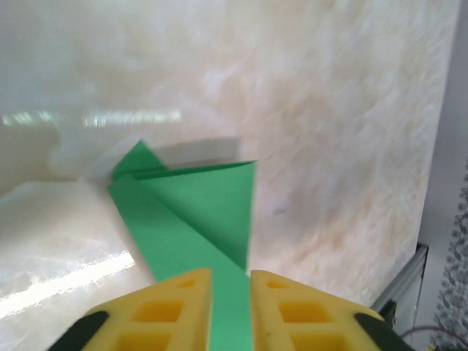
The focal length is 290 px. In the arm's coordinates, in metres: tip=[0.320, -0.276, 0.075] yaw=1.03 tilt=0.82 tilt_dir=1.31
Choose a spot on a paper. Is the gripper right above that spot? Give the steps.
Paper: pixel (186, 216)
Spot straight below the gripper: (147, 233)
Error right in the image ≈ 0.024 m
Error up in the image ≈ 0.001 m
Image right, in the arm's axes = (cos(yaw), sin(yaw)) = (cos(1.03), sin(1.03)) = (0.515, 0.857)
Image up, in the arm's axes = (-sin(yaw), cos(yaw)) = (-0.857, 0.515)
Move = error right * image right + error up * image up = 0.024 * (0.515, 0.857) + 0.001 * (-0.857, 0.515) = (0.012, 0.021) m
Goal = tip + move = (0.320, -0.276) + (0.012, 0.021) = (0.332, -0.255) m
Length of the move = sqrt(0.012^2 + 0.021^2) = 0.024 m
Lined up (within 0.02 m)? 0.024 >= 0.02, so no
